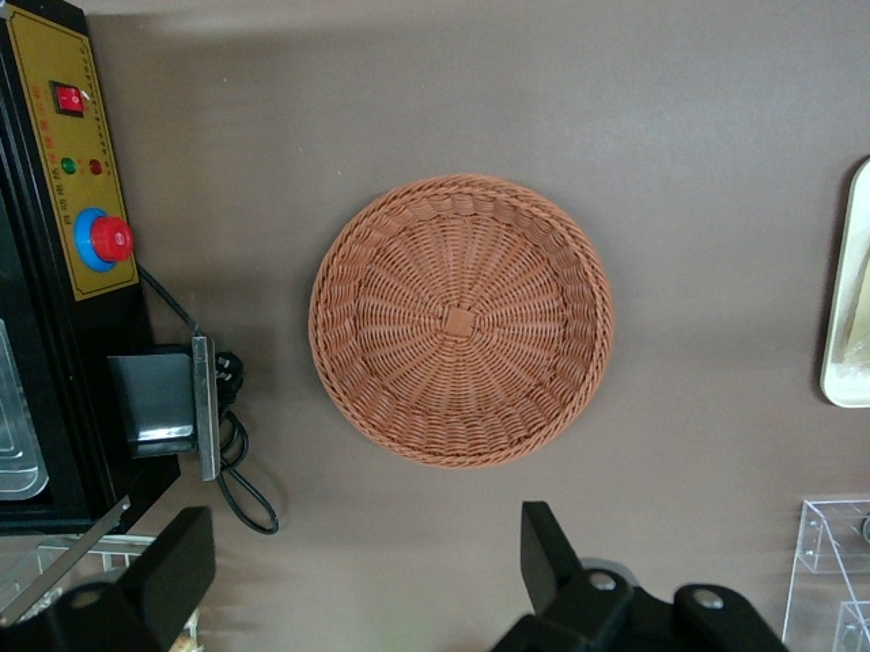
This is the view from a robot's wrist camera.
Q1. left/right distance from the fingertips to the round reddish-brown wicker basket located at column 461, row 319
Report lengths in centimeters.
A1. Right: 3.8 centimeters.

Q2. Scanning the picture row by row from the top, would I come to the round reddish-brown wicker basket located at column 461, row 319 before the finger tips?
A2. Yes.

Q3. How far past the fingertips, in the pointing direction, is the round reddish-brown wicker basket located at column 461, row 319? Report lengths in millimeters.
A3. Roughly 392 millimeters.

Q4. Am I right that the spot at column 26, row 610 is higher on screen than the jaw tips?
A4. No.

